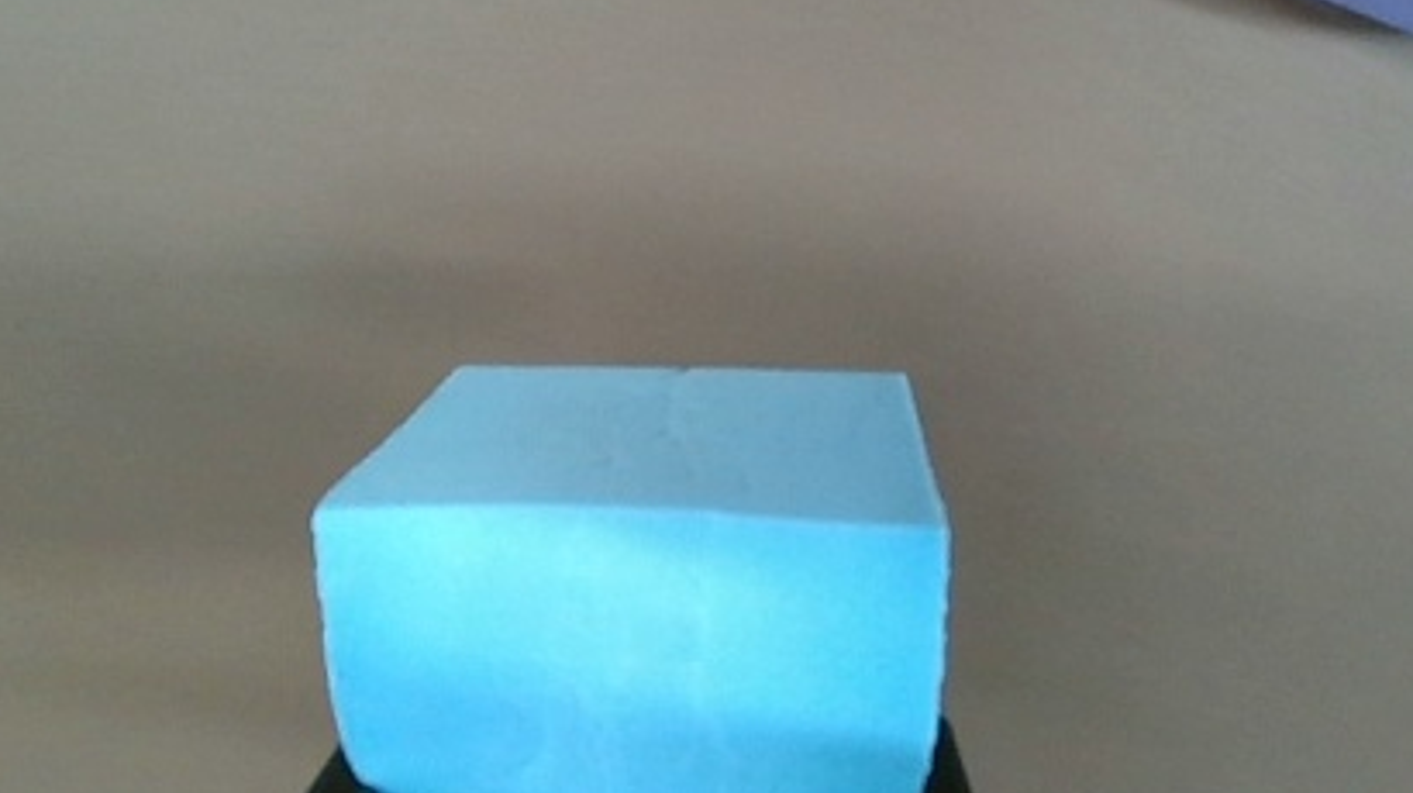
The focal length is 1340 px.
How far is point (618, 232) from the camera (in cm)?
25.8
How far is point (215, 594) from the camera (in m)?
0.27
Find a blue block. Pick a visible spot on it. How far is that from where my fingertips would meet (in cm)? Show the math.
Where the fingertips would meet: pixel (661, 780), depth ≈ 16.4 cm
Blue block: pixel (639, 601), depth ≈ 13.1 cm
Ahead = object depth − fingertip depth = 13.1 − 16.4 = -3.3 cm
Right of the fingertips ≈ 0.0 cm
Down from the fingertips ≈ -3.0 cm
Total distance = √(ahead² + right² + down²) = √((-3.3)² + 0.0² + (-3.0)²) = 4.5 cm
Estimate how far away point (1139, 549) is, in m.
0.29
